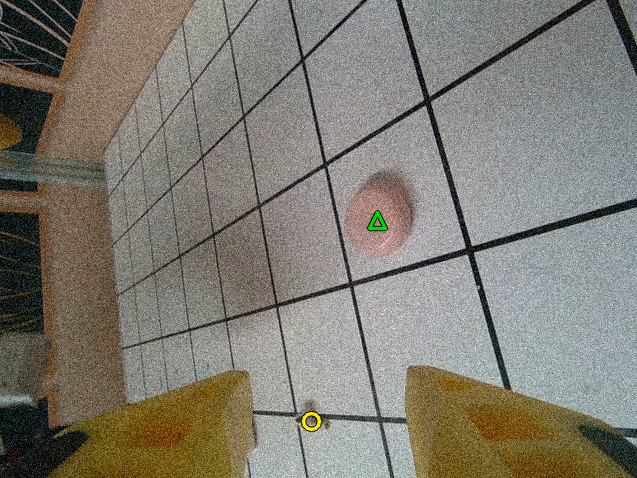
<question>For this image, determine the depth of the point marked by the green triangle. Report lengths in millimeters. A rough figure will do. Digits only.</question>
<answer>260</answer>
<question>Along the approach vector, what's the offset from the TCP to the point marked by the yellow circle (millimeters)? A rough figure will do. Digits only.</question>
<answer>164</answer>
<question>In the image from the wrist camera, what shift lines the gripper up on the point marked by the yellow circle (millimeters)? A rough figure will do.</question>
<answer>9 to the left / 213 down</answer>
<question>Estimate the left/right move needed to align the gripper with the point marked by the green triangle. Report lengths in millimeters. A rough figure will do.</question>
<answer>37 to the right</answer>
